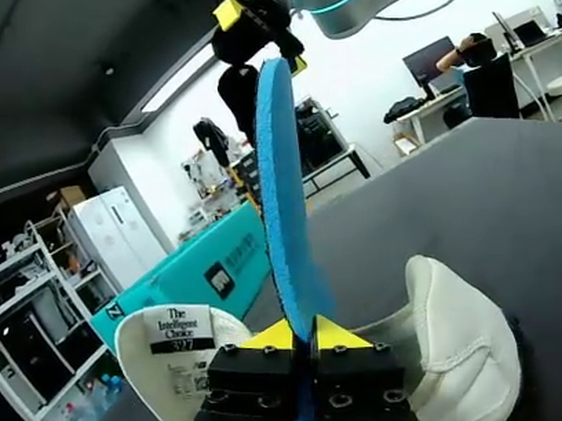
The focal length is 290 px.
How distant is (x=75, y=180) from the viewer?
131.20 inches

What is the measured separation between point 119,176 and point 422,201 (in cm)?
371.4

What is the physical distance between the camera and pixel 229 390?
0.072 meters

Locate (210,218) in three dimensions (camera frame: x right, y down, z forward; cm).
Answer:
(-88.1, 9.5, 354.1)

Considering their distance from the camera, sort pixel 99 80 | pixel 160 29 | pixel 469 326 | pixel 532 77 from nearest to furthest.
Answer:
pixel 469 326 < pixel 532 77 < pixel 160 29 < pixel 99 80

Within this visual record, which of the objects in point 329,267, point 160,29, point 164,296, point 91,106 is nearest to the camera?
point 164,296

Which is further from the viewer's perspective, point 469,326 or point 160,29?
point 160,29

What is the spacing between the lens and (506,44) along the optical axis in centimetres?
205.8

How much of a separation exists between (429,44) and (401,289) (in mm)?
3053

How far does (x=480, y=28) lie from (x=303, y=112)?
7.529 ft

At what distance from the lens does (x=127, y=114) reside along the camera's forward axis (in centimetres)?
329.0

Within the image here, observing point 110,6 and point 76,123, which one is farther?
point 76,123

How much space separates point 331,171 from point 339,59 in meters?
1.249

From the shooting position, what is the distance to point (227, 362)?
7.8 cm

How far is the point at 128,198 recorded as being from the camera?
10.648 feet

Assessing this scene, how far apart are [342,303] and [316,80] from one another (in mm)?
3018

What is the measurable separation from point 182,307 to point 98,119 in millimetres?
4362

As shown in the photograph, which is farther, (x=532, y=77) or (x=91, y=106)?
(x=91, y=106)

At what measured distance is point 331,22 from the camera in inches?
17.79

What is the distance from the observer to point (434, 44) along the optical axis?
232.4 centimetres

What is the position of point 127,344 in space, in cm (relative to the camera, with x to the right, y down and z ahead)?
(-8.0, 6.8, 12.3)

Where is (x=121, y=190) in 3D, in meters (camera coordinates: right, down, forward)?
(-1.964, -0.237, 3.200)

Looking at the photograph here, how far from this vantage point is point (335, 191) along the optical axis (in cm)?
323.1
